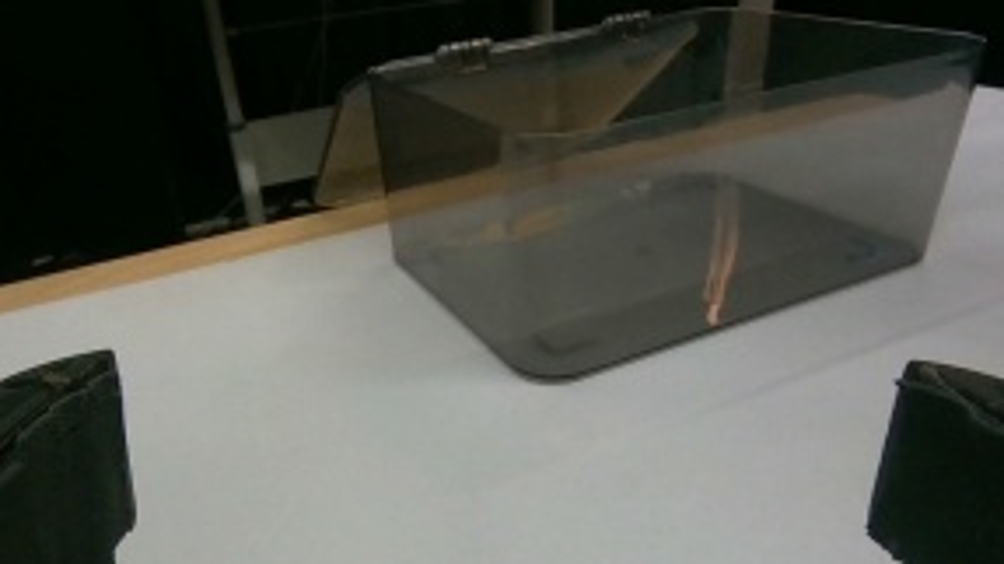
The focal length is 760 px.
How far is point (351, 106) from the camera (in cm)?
42.1
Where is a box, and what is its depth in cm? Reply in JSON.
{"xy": [659, 173], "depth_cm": 27.4}
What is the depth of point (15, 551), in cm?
6.8
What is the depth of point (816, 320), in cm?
32.7
